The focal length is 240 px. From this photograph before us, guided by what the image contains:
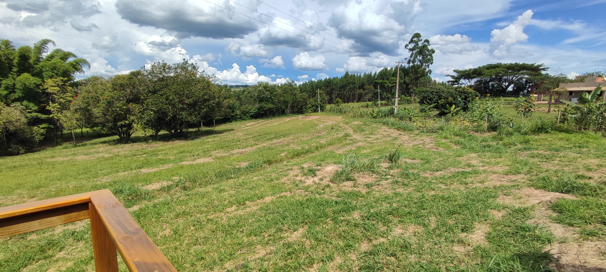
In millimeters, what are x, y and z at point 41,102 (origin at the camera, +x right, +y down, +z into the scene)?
(-21695, -2803, 20109)

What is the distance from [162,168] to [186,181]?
2859 millimetres

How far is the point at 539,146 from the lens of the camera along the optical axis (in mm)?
7281

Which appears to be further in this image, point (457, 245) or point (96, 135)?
point (96, 135)

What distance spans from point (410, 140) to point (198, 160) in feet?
29.5

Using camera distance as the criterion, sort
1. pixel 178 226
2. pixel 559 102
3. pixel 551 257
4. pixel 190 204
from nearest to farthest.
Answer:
1. pixel 551 257
2. pixel 178 226
3. pixel 190 204
4. pixel 559 102

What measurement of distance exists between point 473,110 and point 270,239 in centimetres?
1408

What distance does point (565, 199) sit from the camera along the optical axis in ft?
11.7

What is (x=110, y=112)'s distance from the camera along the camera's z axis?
16.9 metres

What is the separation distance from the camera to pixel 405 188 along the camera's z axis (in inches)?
189

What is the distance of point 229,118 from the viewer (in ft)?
121

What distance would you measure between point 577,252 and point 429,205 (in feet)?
5.34

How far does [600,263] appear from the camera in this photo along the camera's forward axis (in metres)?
2.38

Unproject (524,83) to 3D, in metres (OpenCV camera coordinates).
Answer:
(36.42, -8.73, 39.88)

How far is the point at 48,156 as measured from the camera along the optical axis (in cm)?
1387

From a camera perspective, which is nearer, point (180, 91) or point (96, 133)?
point (180, 91)

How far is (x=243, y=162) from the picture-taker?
839 cm

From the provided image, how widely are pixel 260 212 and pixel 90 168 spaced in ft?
28.3

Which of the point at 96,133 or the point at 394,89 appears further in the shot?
the point at 394,89

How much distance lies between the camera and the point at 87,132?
2728 cm

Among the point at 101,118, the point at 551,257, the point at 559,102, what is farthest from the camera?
the point at 559,102

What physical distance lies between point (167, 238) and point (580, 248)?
200 inches

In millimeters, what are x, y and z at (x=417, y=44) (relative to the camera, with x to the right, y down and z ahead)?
(19099, -15359, 40594)
